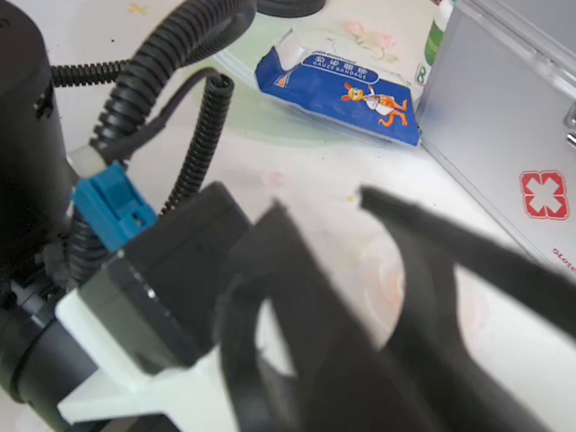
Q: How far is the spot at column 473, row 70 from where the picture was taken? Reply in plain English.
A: The z-distance from the camera to the spot at column 473, row 70 is 30.6 centimetres.
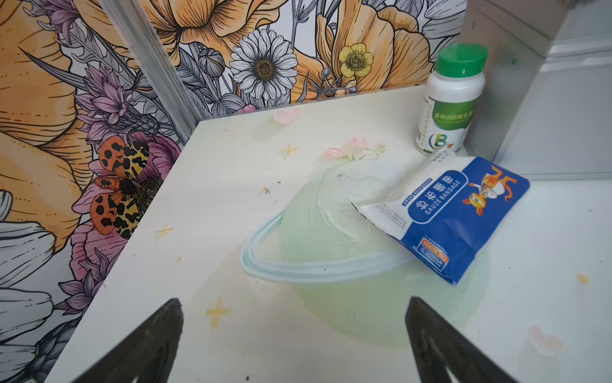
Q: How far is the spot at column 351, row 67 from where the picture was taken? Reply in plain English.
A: The z-distance from the camera to the spot at column 351, row 67 is 41.8 centimetres.
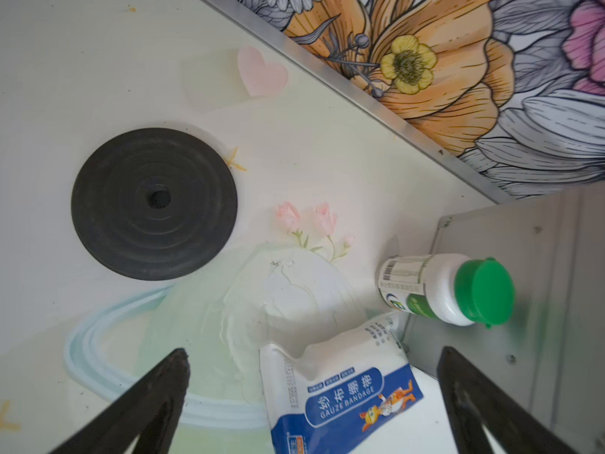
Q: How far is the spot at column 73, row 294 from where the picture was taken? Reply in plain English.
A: The z-distance from the camera to the spot at column 73, row 294 is 19.4 centimetres.
